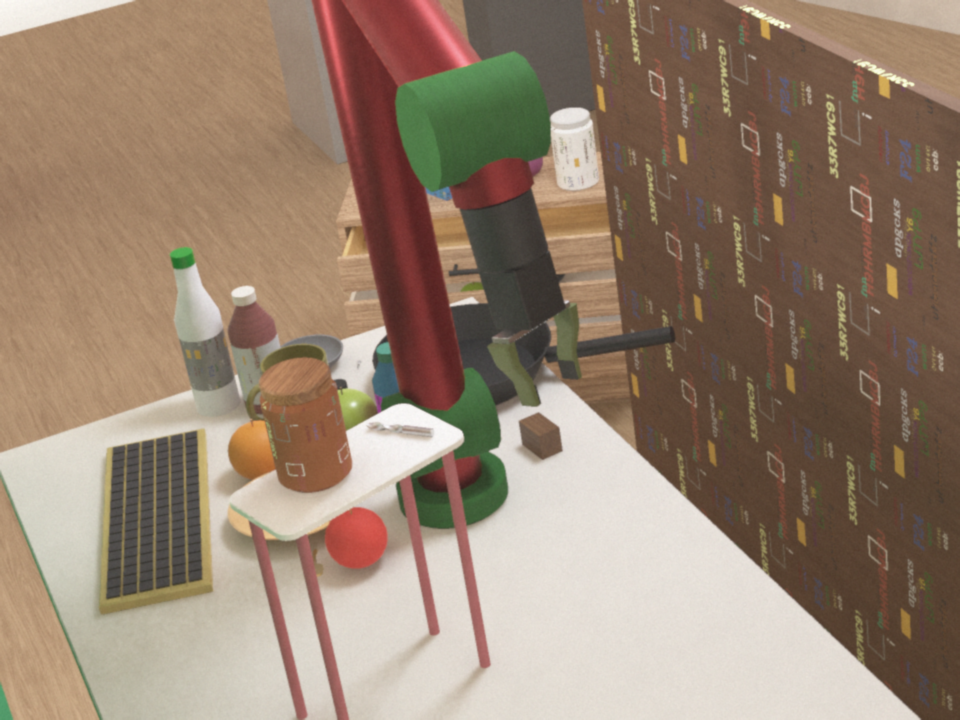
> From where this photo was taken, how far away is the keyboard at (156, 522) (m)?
Roughly 2.26 m
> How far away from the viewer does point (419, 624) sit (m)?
Roughly 2.03 m
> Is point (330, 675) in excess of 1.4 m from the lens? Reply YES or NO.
YES
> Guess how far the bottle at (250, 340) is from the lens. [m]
Roughly 2.43 m
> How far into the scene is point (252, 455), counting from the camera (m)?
Roughly 2.30 m
